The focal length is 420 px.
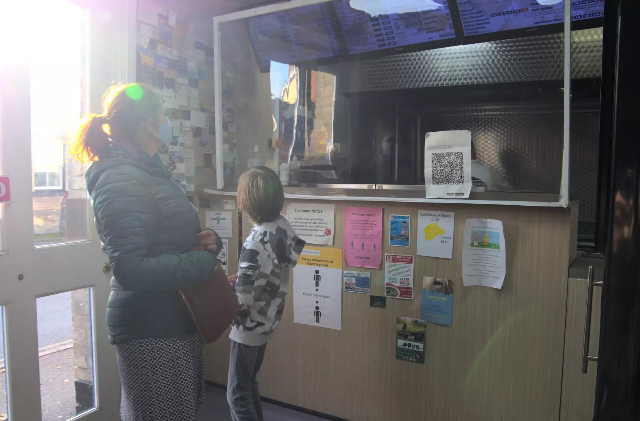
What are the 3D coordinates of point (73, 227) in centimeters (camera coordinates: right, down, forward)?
(-109, 7, 187)

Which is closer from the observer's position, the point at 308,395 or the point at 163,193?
the point at 163,193

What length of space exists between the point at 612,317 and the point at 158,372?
110 centimetres

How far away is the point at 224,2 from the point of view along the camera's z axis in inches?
93.9

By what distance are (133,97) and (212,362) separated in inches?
65.6

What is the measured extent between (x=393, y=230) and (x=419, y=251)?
144 mm

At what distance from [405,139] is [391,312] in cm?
94

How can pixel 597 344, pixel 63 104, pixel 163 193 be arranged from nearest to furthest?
pixel 163 193 → pixel 597 344 → pixel 63 104

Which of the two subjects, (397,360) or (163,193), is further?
(397,360)

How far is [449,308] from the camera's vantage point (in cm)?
176

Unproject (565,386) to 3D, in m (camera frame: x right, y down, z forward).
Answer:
(0.91, 0.65, 1.56)

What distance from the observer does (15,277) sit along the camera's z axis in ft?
5.20

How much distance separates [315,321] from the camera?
2.07 metres

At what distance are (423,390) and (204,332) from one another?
1075 mm

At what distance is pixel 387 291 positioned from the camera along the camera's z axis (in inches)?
75.0

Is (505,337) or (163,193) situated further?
(505,337)

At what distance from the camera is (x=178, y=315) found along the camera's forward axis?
1.22m

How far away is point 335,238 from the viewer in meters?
2.02

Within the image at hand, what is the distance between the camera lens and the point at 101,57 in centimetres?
194

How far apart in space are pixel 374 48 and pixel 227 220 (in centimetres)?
125

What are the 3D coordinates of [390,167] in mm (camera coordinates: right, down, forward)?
(354, -215, 2135)

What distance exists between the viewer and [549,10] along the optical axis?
187 centimetres

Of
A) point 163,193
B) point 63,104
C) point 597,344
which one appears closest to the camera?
point 163,193
